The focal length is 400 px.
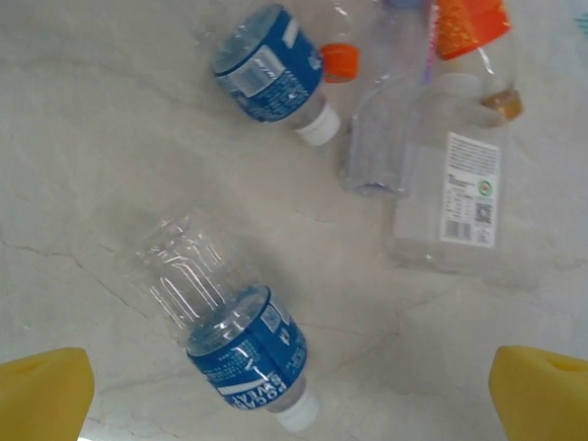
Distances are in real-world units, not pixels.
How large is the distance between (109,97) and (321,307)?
21.0 centimetres

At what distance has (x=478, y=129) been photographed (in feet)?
1.049

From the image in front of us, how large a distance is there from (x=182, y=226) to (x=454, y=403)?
30.6 cm

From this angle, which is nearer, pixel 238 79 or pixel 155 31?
pixel 238 79

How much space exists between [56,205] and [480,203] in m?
0.302

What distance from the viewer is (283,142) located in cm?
29.7

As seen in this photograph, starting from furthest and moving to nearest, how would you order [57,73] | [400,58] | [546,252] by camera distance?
[546,252] → [400,58] → [57,73]

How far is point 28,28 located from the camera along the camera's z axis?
0.732 feet

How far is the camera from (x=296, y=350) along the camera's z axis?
0.235 meters

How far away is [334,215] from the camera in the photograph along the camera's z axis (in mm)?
318

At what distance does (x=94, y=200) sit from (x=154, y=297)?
0.071 meters

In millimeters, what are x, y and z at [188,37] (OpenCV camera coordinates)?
(-71, -124, 265)

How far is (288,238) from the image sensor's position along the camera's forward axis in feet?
0.981

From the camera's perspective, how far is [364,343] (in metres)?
0.330

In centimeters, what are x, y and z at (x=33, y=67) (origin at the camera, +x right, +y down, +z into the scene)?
(-15.0, -8.8, 22.5)

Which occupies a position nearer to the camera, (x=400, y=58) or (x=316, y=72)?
(x=316, y=72)

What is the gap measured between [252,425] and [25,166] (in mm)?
226

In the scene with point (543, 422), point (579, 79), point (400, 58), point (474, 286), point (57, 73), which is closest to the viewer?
point (543, 422)

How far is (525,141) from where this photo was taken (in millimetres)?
428

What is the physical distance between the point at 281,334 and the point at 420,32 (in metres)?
0.234

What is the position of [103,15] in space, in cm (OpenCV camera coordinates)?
(-11.8, -12.7, 24.1)

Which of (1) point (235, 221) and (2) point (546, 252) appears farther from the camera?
(2) point (546, 252)

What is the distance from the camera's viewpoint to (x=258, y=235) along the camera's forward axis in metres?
0.288
